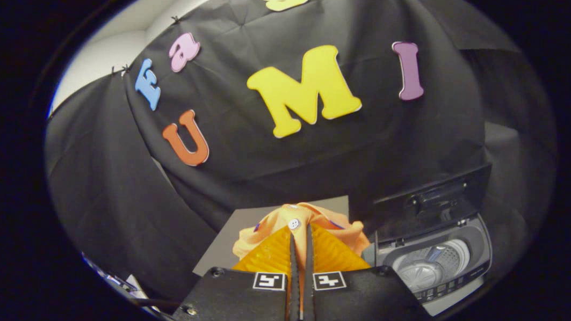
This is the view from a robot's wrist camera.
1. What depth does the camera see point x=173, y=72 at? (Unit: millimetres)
Approximately 610mm.
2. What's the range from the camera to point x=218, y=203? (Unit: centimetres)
Point x=218, y=203 sits about 99.9cm away.
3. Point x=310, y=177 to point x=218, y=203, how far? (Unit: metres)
Somewhere around 0.626m.
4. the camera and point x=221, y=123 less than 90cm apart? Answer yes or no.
Yes
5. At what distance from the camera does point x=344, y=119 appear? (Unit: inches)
24.2in or so.
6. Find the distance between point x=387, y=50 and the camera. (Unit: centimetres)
Somewhere near 43.1cm.
